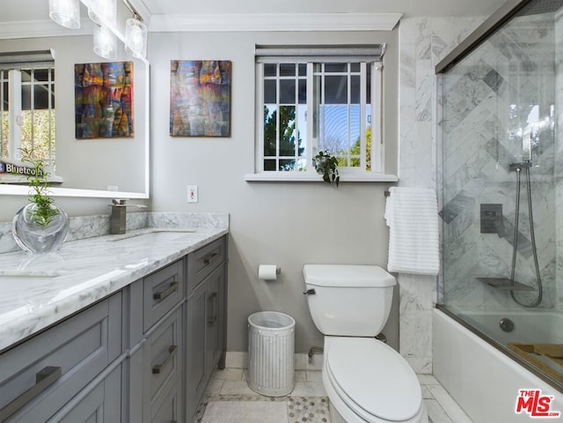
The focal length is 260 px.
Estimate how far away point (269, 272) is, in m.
1.60
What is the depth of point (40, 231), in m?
0.85
